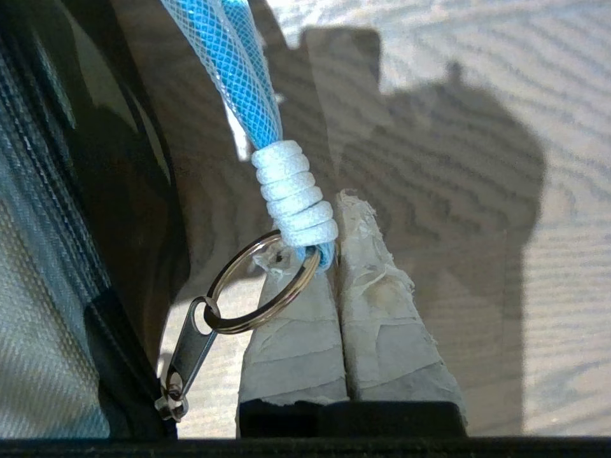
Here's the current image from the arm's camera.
Input: Quick one: depth of pixel (377, 48), in cm?
Output: 23.2 cm.
Input: Quick one: depth of pixel (165, 89), in cm?
Output: 22.2 cm.
Input: Quick one: depth of pixel (470, 151), in cm?
Output: 26.1 cm.
Input: Quick one: depth of pixel (193, 241), in cm?
Output: 25.2 cm.
